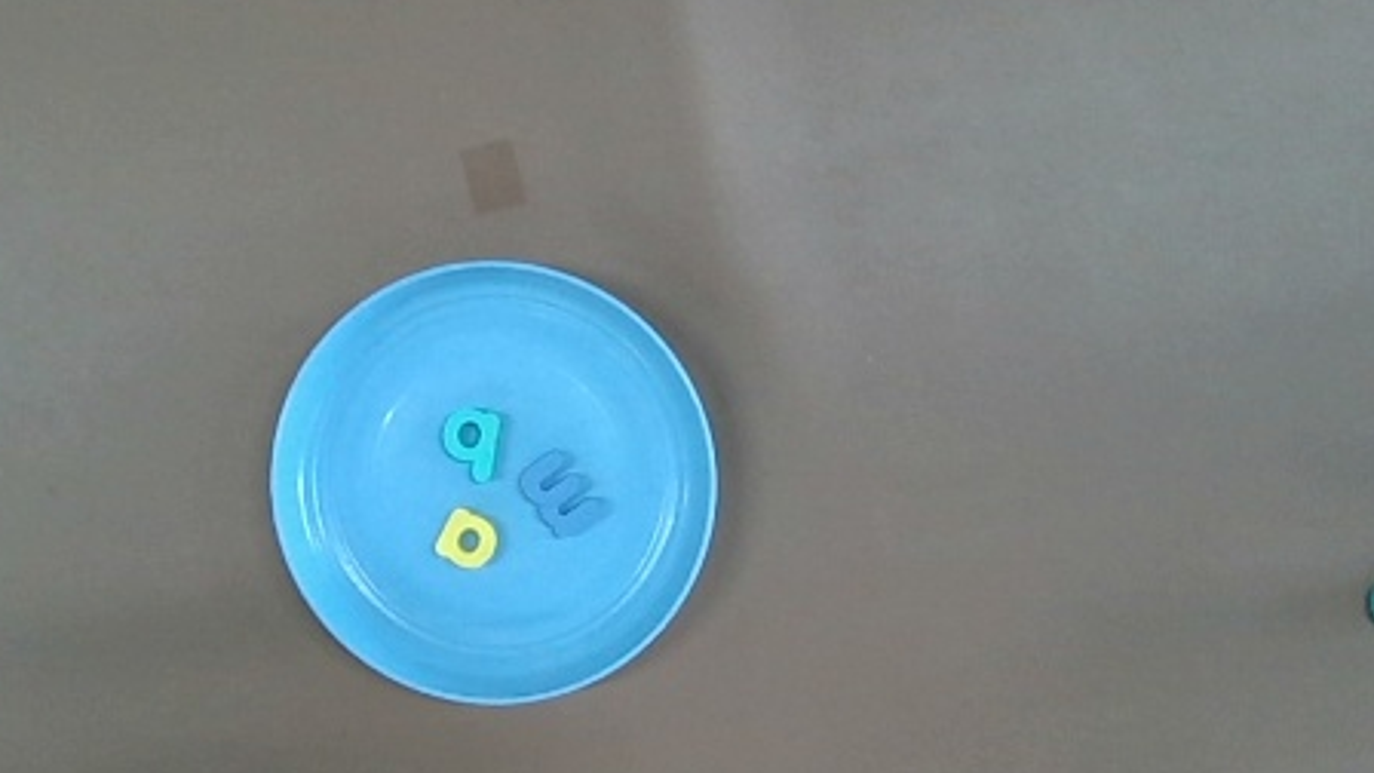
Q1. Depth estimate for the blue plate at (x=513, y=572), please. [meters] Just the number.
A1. 0.549

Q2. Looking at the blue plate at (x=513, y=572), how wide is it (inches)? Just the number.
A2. 7.8

